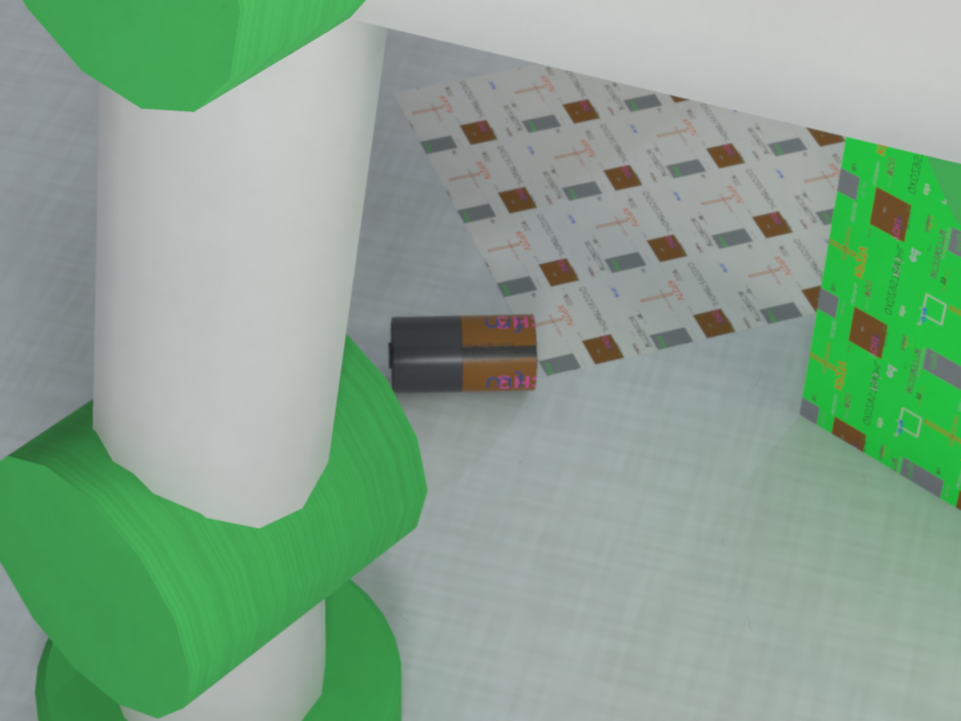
Question: How long would a straight line from the point at (744, 384) to the point at (545, 322) be? [inches]
Answer: approx. 3.7in

Question: Which one is closer up, the point at (545, 322) or the point at (464, 8)?
Answer: the point at (464, 8)

Question: At what distance from the camera does the point at (168, 441) appear? [inches]
Answer: approx. 29.7in

Question: If I'm looking through this camera, how far away is the battery near (463, 353)? [inches]
Answer: approx. 40.7in

